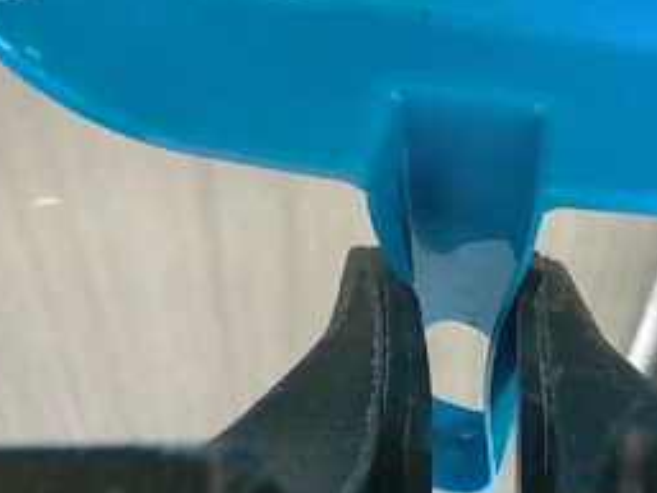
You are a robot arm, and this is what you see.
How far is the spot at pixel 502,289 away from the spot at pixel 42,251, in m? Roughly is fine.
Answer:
approximately 0.29 meters
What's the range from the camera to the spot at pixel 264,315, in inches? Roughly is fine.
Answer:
approximately 16 inches
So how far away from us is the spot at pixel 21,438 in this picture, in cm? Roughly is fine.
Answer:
approximately 49 centimeters
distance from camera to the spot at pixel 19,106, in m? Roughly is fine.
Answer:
approximately 0.33 meters
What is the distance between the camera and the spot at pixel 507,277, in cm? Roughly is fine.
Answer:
approximately 12 centimeters
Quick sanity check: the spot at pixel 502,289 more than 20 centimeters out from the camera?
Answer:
no
